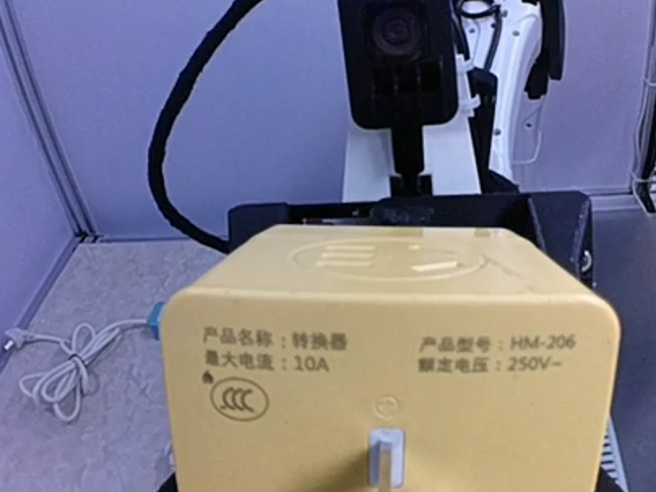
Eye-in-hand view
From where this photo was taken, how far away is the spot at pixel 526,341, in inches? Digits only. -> 3
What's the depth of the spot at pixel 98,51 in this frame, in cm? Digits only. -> 84
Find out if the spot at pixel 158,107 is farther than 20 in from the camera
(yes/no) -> yes
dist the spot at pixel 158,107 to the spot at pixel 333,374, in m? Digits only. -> 0.91
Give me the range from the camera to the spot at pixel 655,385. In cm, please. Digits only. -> 59
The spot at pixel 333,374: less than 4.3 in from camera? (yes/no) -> yes
